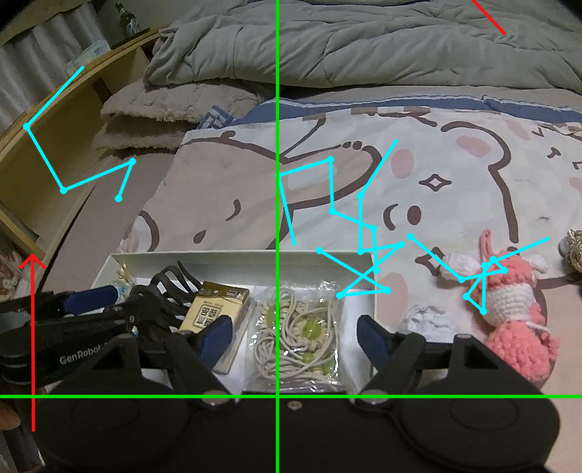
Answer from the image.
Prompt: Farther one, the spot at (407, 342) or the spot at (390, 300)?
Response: the spot at (390, 300)

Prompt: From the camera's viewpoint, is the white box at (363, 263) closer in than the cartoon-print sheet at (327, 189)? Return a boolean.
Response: true

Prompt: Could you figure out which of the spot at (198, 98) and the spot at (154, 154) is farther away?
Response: the spot at (154, 154)

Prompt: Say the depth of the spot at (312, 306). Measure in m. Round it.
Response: approx. 0.19 m

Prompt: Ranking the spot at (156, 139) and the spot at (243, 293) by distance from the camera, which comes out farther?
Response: the spot at (156, 139)

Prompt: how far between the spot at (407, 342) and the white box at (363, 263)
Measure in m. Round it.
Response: approx. 0.12 m

